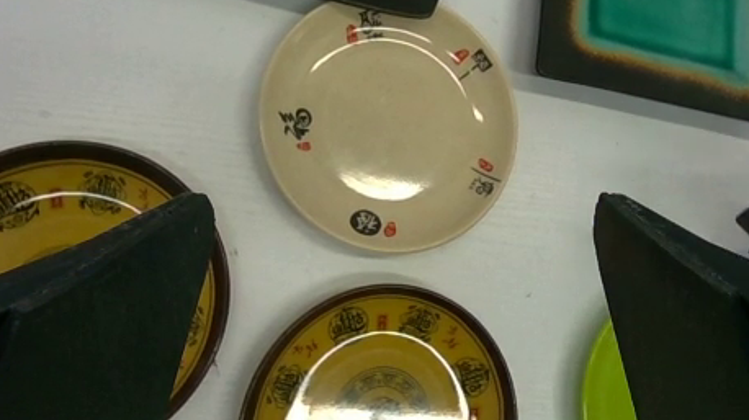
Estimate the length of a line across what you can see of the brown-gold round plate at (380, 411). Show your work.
True size: about 14.6 cm
Edges: (244, 402), (514, 402)
Apparent size = 514 - 244 = 270 px
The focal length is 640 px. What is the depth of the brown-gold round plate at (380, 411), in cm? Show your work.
Distance from the camera = focal length * true size / apparent size = 640 * 14.6 / 270 = 34.6 cm
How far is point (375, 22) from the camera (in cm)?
37.4
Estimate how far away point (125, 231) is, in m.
0.115
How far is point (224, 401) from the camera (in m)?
0.320
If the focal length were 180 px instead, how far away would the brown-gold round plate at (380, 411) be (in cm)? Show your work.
Distance from the camera = focal length * true size / apparent size = 180 * 14.6 / 270 = 9.7 cm
